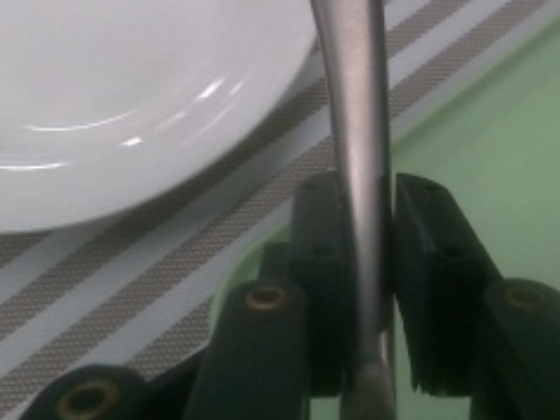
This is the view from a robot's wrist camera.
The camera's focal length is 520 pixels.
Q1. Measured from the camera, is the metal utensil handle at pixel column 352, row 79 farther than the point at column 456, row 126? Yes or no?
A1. no

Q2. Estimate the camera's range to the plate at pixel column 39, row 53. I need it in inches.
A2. 8.6 inches, roughly.

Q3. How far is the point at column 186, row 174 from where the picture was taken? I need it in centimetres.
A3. It's 16.8 centimetres away.

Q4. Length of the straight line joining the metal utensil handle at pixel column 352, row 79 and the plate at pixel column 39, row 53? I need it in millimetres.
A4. 173 millimetres

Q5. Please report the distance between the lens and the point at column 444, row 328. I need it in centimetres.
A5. Roughly 7.6 centimetres.

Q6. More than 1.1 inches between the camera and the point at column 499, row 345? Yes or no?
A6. yes

